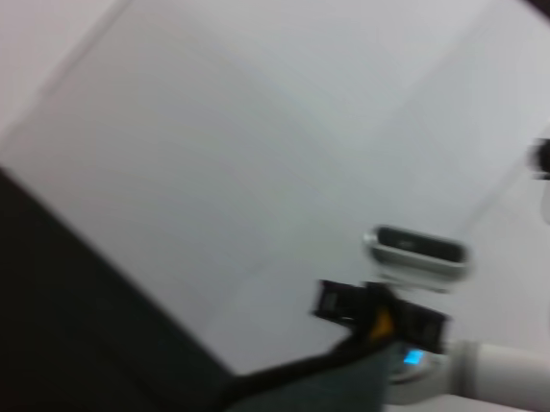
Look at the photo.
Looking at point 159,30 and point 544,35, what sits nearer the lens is point 159,30.
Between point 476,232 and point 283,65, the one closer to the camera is point 283,65.
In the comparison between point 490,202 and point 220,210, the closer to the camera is point 220,210.
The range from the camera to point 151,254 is 865 mm.
